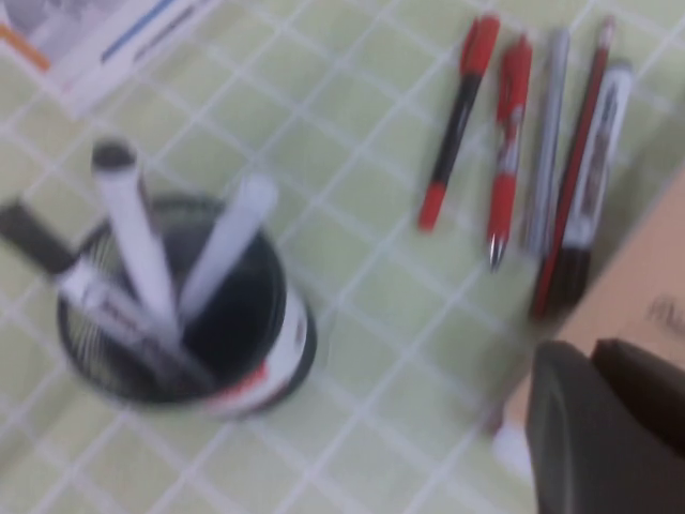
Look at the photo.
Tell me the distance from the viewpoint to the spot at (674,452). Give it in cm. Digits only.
8
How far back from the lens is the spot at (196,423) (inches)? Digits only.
13
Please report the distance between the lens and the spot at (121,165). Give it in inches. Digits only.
9
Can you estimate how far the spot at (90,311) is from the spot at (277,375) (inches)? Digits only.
3
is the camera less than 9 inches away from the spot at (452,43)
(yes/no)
No
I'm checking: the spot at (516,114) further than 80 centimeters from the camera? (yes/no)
No
